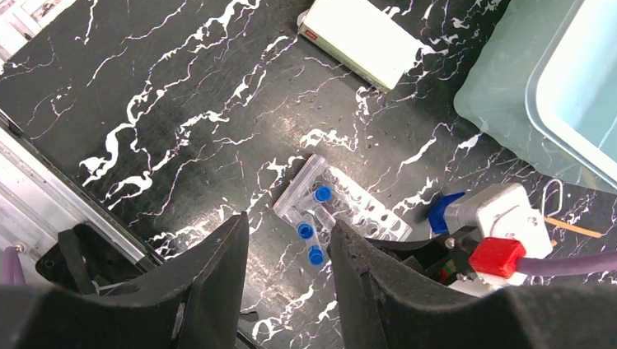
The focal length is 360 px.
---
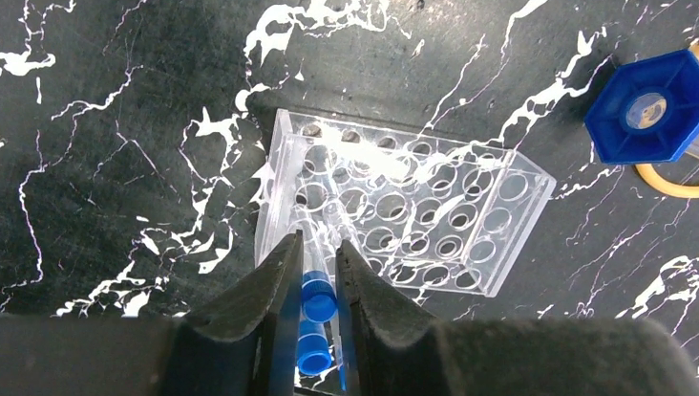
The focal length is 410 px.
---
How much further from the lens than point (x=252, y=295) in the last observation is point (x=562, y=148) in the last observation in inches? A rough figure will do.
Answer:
6 in
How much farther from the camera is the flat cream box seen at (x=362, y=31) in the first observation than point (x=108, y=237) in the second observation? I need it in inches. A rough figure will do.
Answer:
6 in
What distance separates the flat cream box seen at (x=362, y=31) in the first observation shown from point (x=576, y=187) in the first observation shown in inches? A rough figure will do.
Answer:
14 in
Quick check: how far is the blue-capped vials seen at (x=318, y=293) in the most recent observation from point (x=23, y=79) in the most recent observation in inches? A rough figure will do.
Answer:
6 in
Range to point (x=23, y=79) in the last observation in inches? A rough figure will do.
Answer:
6 in
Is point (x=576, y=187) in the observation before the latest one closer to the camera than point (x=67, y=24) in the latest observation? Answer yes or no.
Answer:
no
